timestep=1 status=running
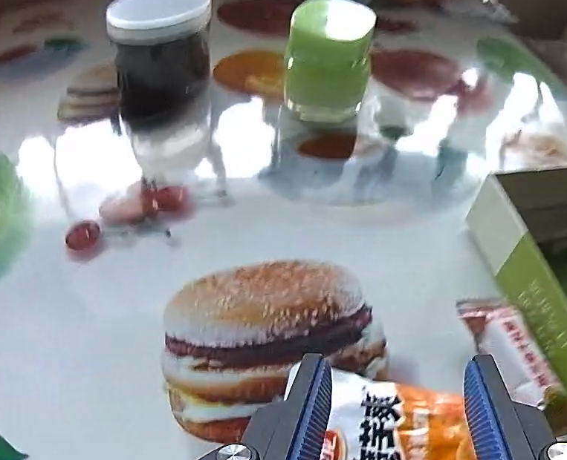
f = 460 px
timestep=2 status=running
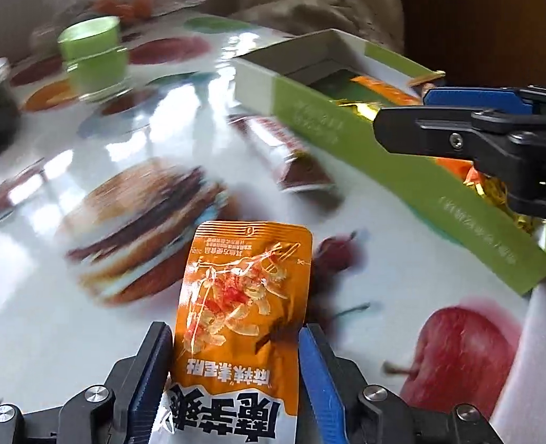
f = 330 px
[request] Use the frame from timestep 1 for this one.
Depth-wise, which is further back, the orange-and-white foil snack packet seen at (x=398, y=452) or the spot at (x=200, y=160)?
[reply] spot at (x=200, y=160)
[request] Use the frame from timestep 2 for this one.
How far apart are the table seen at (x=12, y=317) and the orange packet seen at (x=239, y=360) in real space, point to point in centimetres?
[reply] 11.1
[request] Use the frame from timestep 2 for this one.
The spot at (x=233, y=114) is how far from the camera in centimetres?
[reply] 22.6
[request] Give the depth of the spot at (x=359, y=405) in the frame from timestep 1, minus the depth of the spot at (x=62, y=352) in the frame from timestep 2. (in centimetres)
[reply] 5.4
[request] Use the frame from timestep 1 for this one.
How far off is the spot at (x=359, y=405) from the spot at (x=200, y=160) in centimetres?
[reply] 15.9
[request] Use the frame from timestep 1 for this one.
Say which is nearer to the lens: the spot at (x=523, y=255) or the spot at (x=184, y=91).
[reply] spot at (x=523, y=255)
